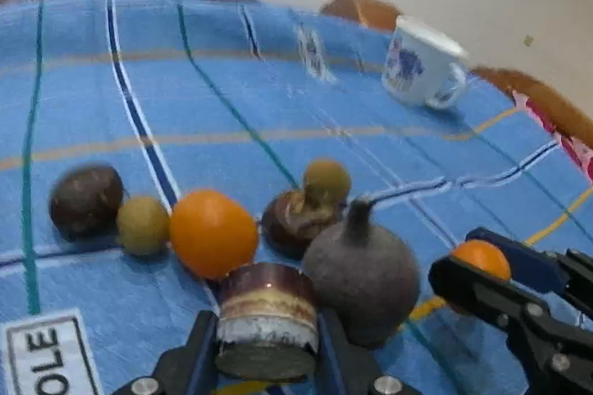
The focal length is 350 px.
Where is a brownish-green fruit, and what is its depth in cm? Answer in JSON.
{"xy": [142, 219], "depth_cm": 13.8}
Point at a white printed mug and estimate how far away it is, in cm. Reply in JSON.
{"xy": [424, 65], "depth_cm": 35.6}
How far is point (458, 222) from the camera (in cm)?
22.3
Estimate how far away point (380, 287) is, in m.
0.117
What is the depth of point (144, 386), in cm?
7.6
